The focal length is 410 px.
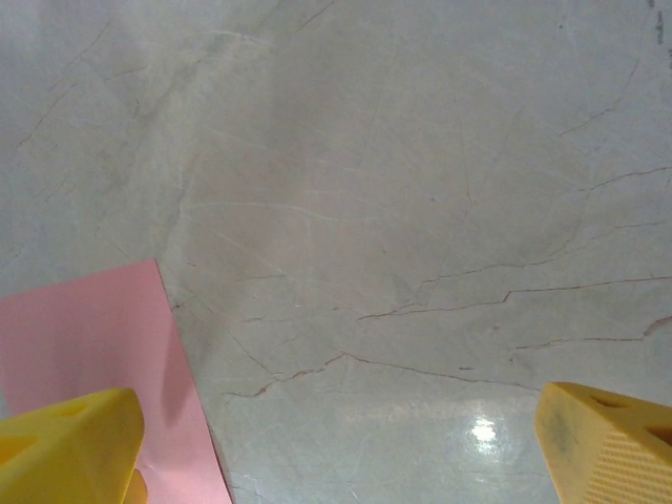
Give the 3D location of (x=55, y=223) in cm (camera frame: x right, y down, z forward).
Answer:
(-14.3, -1.6, 21.2)

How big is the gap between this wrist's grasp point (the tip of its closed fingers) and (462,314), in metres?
0.055

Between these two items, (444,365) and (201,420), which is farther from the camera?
(201,420)

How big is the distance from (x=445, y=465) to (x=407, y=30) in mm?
141

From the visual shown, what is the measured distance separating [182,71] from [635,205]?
0.503ft

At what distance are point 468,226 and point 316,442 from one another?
10.6 centimetres

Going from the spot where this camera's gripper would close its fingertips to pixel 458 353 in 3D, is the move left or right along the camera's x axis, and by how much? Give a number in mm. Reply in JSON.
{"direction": "right", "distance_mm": 39}

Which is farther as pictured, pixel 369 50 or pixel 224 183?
pixel 224 183

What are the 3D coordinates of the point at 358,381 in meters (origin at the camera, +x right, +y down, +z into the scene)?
(0.010, 0.047, 0.150)

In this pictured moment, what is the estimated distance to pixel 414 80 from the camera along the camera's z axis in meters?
0.119

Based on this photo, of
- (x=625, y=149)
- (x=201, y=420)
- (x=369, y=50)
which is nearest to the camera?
(x=625, y=149)

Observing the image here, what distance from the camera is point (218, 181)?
158 mm

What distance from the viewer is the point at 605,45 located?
0.321ft

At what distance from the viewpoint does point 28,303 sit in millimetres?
241

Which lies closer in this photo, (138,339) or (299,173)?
(299,173)

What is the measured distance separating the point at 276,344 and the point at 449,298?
7.2 cm

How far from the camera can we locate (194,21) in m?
0.147

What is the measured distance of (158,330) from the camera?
0.635ft

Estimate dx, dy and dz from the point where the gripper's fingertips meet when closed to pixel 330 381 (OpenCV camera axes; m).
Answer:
(-0.002, 0.013, 0.063)

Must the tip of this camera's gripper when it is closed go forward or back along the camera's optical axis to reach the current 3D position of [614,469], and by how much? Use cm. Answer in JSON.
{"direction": "back", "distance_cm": 2.4}

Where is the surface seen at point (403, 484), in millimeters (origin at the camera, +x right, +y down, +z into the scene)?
(27, 86, 152)

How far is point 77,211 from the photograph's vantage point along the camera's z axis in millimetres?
202

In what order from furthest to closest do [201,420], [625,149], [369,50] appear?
[201,420], [369,50], [625,149]

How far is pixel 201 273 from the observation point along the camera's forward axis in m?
0.174

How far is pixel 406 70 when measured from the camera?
11.9 cm

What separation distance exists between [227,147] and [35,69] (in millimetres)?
117
